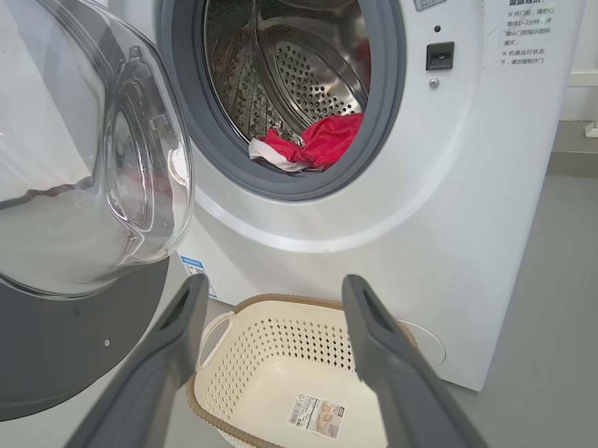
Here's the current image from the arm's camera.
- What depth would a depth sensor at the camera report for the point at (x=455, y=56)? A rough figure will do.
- 13 inches
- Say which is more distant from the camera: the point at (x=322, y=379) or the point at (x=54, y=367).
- the point at (x=322, y=379)
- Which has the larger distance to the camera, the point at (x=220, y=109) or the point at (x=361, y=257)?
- the point at (x=220, y=109)
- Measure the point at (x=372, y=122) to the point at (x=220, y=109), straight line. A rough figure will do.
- 12 inches
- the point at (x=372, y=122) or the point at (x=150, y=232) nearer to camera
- the point at (x=150, y=232)
